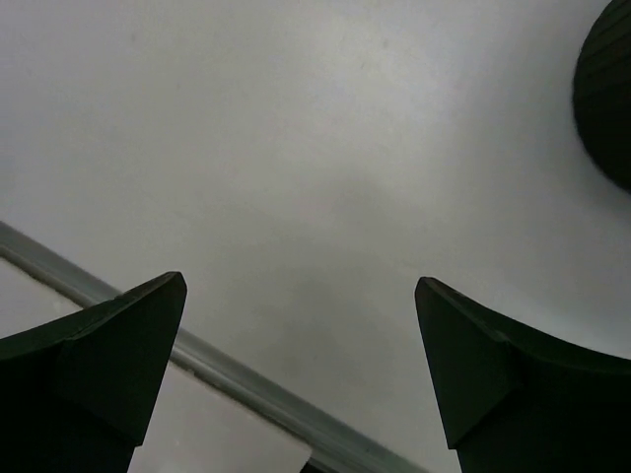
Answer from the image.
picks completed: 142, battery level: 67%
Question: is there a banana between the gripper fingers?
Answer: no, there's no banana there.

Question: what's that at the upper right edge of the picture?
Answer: it's a dark, rounded object with faint ridges, only partly in view.

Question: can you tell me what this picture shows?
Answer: a dim close-up of a pale, smooth surface with a grey strip running diagonally across the lower left, two dark gripper fingers at the bottom and a dark rounded object at the right edge.

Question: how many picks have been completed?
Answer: 142 picks

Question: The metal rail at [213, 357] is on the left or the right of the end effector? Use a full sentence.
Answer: To reach the metal rail at [213, 357], the hand has to go left.

